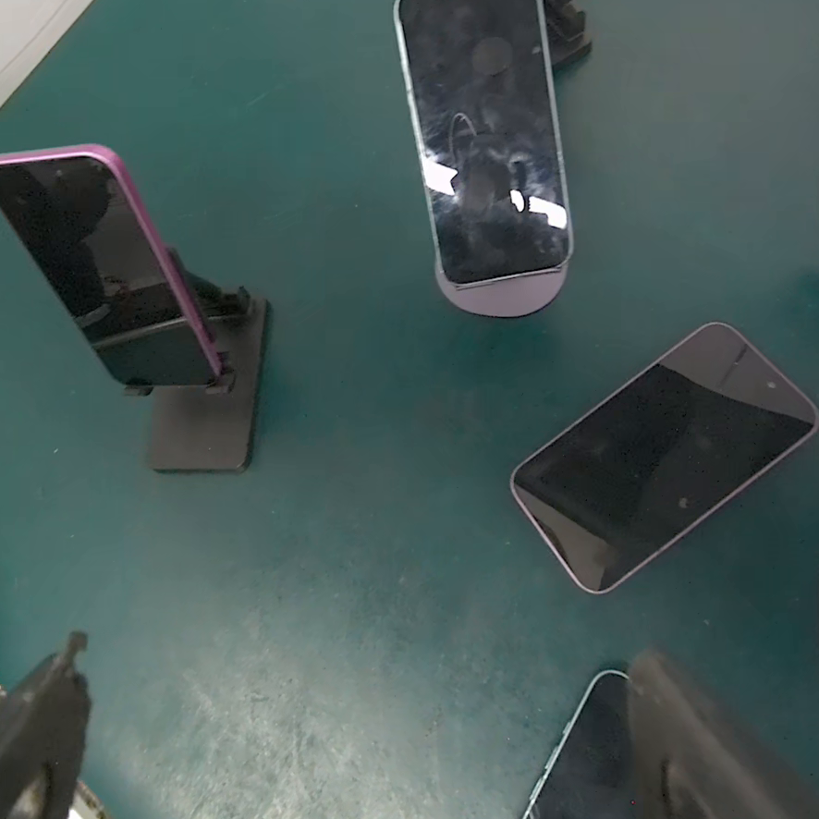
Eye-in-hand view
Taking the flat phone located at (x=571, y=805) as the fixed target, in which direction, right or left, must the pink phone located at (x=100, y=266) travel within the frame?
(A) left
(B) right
B

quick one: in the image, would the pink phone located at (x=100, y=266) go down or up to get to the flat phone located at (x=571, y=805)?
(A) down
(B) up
A

